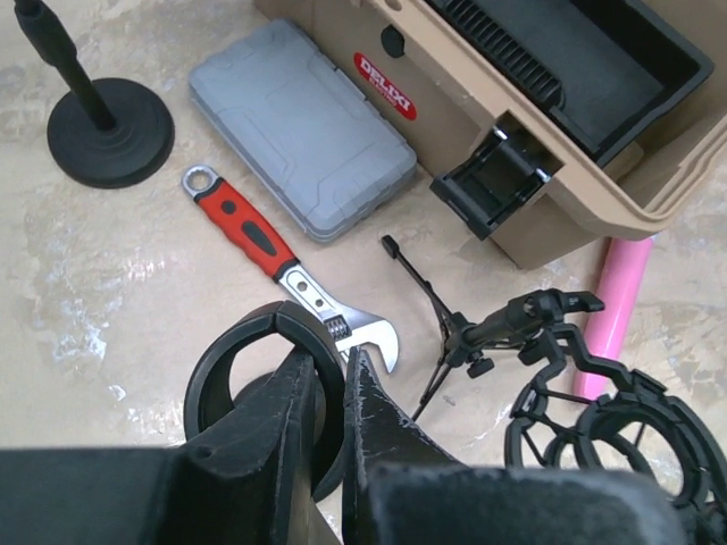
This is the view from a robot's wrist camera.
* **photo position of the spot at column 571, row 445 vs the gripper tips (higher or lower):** Lower
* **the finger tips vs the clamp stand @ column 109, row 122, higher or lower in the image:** Lower
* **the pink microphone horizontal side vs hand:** Right
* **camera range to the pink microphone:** 44 cm
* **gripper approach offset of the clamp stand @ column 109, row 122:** 31 cm
